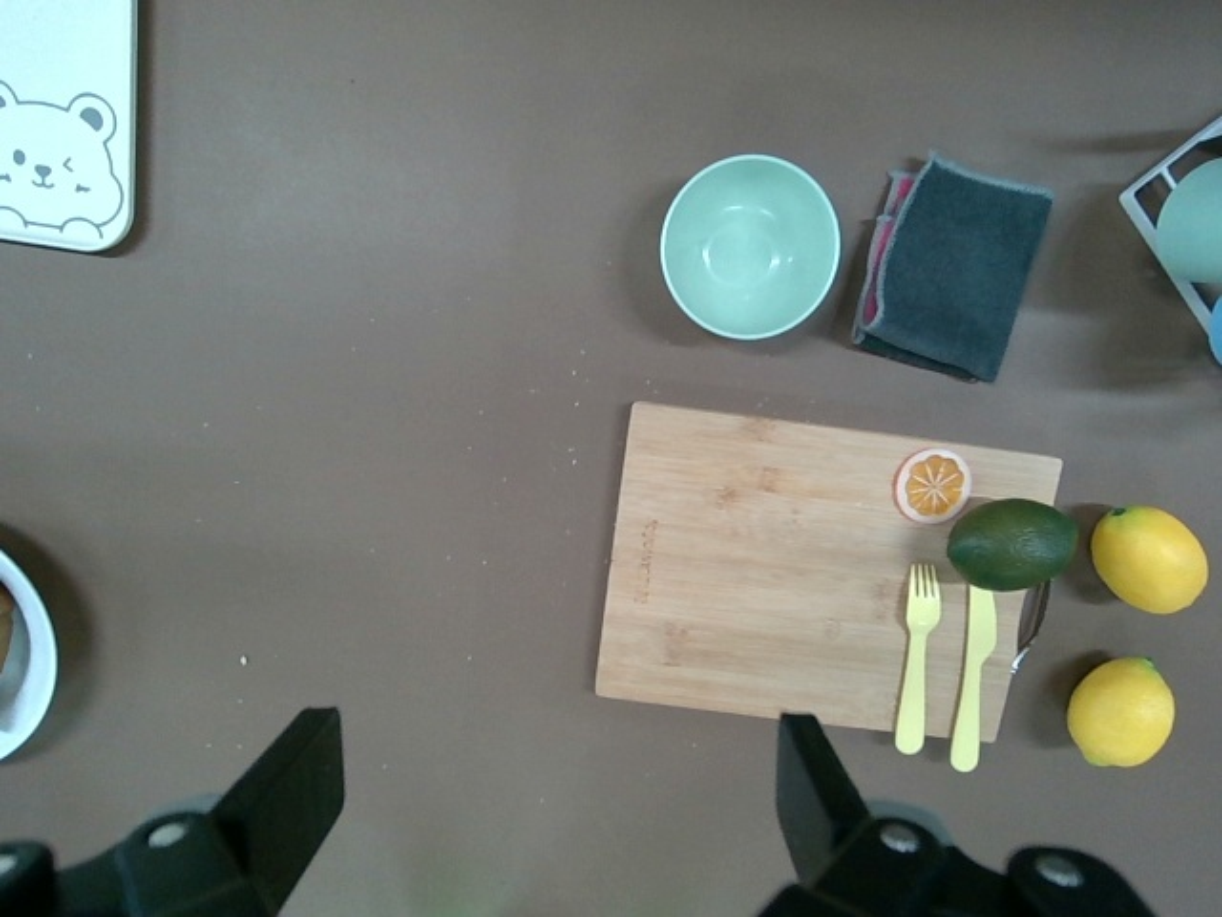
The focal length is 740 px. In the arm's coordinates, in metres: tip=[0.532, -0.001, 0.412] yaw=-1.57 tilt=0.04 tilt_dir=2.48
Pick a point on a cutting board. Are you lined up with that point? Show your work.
Cutting board: pixel (766, 549)
Where the gripper would land: (610, 458)
Gap right in the image ~ 0.120 m
Gap up in the image ~ -0.070 m
Image right, in the arm's axes = (cos(yaw), sin(yaw)) = (cos(-1.57), sin(-1.57)) = (0.001, -1.000)
Image up, in the arm's axes = (-sin(yaw), cos(yaw)) = (1.000, 0.001)
Move = gap right * image right + gap up * image up = 0.120 * (0.001, -1.000) + (-0.070) * (1.000, 0.001) = (-0.070, -0.120) m
Target = tip + move = (0.532, -0.001) + (-0.070, -0.120) = (0.462, -0.121) m
Distance to move = sqrt((-0.070)**2 + (-0.120)**2) = 0.139 m
Lined up (within 0.02 m)? 0.139 >= 0.02, so no
